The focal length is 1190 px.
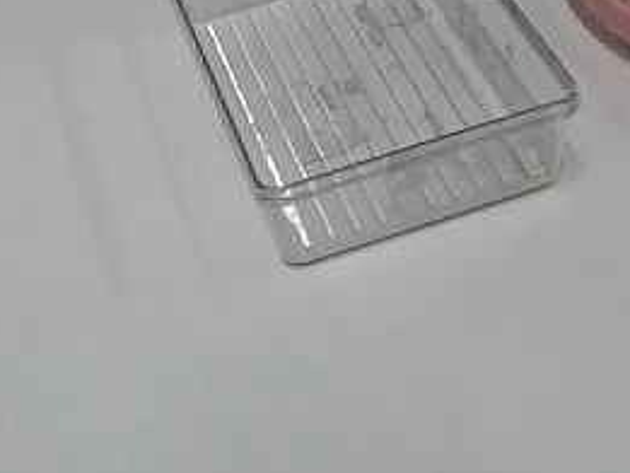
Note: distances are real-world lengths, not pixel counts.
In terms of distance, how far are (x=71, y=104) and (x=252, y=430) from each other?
207 mm

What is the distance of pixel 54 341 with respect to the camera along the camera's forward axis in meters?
0.467

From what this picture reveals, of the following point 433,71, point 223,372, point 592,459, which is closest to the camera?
point 592,459

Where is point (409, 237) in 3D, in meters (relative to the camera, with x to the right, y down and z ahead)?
(0.038, 0.000, 0.484)

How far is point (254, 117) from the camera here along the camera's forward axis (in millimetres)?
544

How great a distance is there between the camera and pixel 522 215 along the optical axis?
486 mm

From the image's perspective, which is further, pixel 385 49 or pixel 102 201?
pixel 385 49

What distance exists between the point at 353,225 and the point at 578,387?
0.111 m

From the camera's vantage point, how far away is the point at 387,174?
459mm

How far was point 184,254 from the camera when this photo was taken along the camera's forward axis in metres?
0.491

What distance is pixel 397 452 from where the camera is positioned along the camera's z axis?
416mm

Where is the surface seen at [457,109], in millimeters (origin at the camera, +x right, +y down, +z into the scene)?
(64, -57, 533)

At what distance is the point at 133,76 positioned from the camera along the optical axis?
571mm

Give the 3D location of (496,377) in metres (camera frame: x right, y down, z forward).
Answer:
(0.066, 0.052, 0.433)

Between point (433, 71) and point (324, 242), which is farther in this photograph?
point (433, 71)

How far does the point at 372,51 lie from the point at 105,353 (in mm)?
201

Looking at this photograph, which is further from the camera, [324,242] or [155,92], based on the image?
[155,92]

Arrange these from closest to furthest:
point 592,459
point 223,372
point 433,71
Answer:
point 592,459 → point 223,372 → point 433,71

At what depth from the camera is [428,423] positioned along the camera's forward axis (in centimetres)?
42.3

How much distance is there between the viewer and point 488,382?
43.2 cm

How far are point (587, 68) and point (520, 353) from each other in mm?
165

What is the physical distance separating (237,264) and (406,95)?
0.396 feet

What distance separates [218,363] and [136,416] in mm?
36
